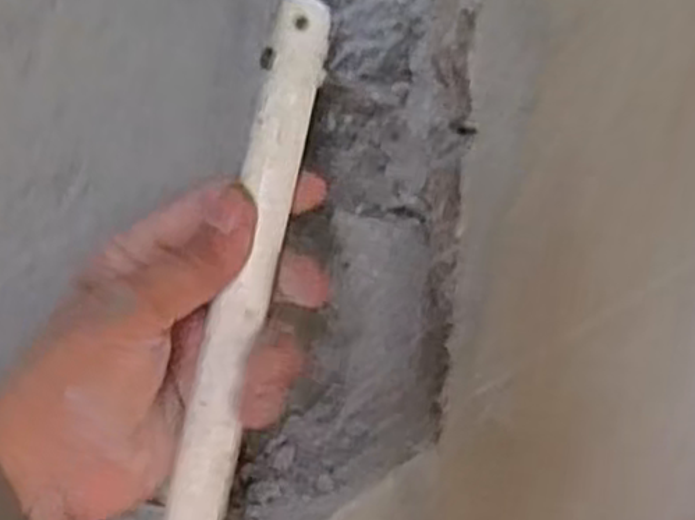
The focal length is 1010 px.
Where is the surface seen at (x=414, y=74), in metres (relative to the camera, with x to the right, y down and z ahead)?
(0.029, -0.080, 0.437)

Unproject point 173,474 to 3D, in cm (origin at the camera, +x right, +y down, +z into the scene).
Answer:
(-6.2, 7.7, 35.8)

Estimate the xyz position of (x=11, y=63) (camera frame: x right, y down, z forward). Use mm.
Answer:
(-117, -68, 353)

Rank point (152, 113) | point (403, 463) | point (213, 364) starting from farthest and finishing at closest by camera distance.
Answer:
point (403, 463), point (152, 113), point (213, 364)

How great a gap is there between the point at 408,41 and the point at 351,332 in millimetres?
150

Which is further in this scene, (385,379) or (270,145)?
(385,379)

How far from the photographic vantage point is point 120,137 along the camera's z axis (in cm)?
39.8

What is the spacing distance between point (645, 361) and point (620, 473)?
0.083m

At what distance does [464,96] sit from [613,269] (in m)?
0.188

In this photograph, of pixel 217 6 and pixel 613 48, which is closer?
pixel 217 6

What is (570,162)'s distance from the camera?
0.471m

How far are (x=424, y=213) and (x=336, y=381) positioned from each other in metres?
0.108

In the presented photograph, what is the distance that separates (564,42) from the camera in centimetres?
43.3

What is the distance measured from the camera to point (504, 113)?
1.378 feet

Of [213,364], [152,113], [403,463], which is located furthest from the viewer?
[403,463]

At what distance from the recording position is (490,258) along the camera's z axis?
45.2 cm

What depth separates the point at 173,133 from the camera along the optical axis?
0.417 meters

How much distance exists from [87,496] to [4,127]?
0.133 m

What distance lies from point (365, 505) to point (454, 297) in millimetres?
100

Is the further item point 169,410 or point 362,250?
point 362,250

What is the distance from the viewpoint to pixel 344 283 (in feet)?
1.632

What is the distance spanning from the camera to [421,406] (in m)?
0.469

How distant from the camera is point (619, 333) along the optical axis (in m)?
0.582
